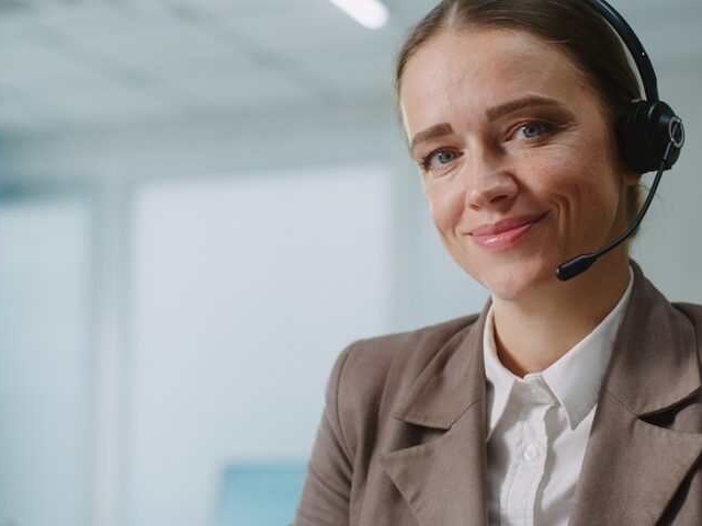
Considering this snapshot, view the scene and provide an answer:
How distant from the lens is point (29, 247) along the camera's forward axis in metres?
6.03

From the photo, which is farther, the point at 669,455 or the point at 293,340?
the point at 293,340

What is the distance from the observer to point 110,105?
5.38 meters

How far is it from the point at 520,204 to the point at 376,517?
30 centimetres

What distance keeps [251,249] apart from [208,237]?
248 mm

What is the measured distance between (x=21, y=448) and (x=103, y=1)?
2817mm

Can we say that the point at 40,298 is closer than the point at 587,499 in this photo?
No

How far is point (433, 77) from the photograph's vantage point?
2.85 ft

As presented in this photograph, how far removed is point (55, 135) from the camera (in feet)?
19.5

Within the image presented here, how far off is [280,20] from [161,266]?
1.98 metres

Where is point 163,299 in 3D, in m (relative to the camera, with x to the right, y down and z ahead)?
(-0.95, 0.19, 5.66)

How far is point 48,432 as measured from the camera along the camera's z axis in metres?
5.78

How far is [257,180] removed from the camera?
5.53m

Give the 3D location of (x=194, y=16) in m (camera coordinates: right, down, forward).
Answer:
(-0.57, -0.90, 4.08)

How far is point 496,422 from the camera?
36.8 inches

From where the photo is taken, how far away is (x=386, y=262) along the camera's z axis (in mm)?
5126

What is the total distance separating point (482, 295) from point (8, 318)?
105 inches

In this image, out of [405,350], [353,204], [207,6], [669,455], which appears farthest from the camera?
[353,204]

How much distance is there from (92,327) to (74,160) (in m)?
0.91

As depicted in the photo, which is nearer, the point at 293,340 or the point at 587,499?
the point at 587,499

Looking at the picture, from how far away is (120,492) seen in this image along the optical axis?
18.2ft

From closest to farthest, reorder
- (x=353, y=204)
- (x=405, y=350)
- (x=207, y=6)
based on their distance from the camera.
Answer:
(x=405, y=350), (x=207, y=6), (x=353, y=204)

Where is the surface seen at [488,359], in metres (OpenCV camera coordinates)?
(0.12, 0.08, 0.96)
